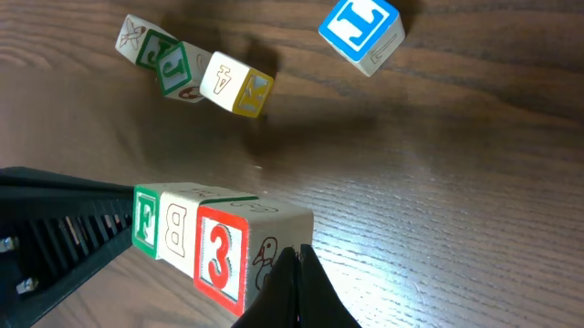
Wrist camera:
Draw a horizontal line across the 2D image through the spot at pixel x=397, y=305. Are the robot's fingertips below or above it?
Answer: above
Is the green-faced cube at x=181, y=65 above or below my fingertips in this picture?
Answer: above
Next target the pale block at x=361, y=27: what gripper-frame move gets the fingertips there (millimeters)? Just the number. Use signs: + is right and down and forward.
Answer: [+35, -71, +86]
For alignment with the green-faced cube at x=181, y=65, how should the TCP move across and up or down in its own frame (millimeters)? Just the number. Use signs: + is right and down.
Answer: [-73, -49]
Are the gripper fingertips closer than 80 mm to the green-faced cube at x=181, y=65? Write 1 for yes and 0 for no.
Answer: 0
